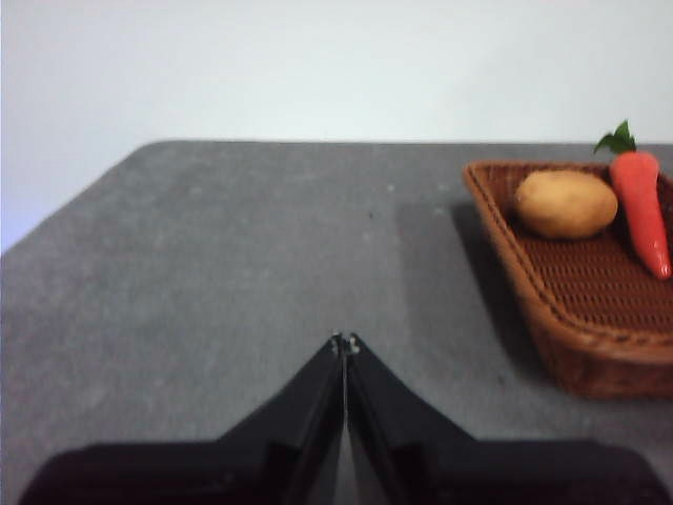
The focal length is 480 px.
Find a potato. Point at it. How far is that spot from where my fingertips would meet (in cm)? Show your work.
Where the fingertips would meet: at (344, 349), depth ≈ 13.3 cm
Potato: at (567, 203), depth ≈ 40.4 cm
Ahead = object depth − fingertip depth = 40.4 − 13.3 = 27.1 cm
Right of the fingertips ≈ 18.8 cm
Down from the fingertips ≈ -6.9 cm
Distance = √(ahead² + right² + down²) = √(27.1² + 18.8² + (-6.9)²) = 33.7 cm
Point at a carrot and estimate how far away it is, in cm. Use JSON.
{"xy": [641, 205], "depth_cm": 40.9}
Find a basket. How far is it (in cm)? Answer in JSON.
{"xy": [589, 285], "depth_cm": 37.1}
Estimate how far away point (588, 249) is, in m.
0.42
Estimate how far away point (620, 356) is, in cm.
23.8
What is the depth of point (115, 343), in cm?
32.0
